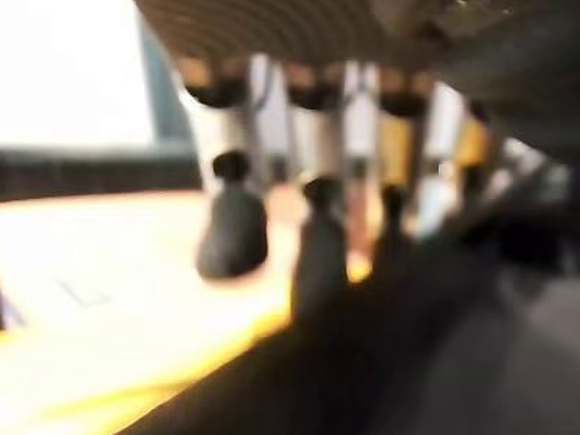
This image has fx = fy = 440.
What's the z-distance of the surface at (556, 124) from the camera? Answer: 0.086 m
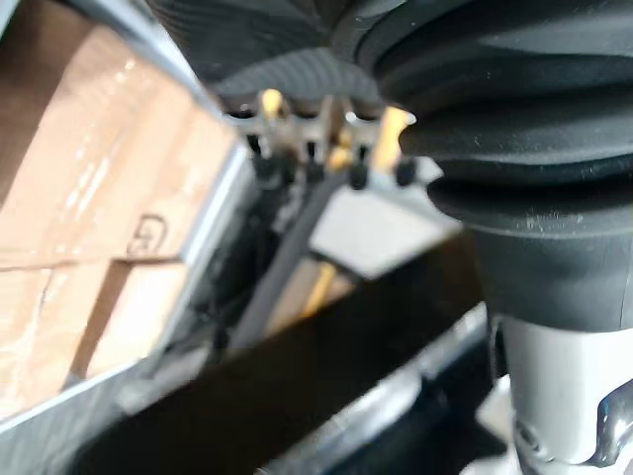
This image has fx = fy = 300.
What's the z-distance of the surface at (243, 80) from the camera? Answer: 0.099 m
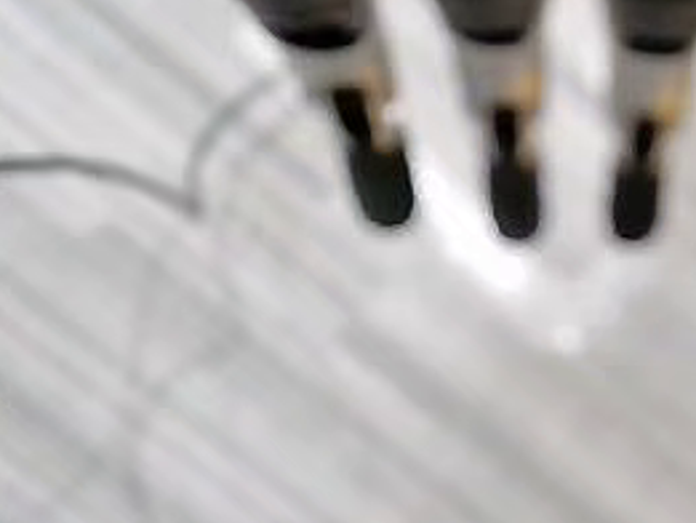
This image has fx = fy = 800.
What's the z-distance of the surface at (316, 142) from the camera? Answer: 0.715 m
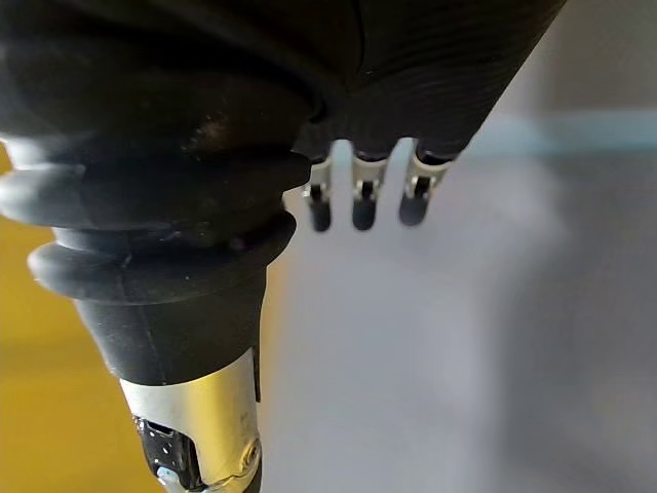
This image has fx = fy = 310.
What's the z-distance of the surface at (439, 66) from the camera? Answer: 0.065 m
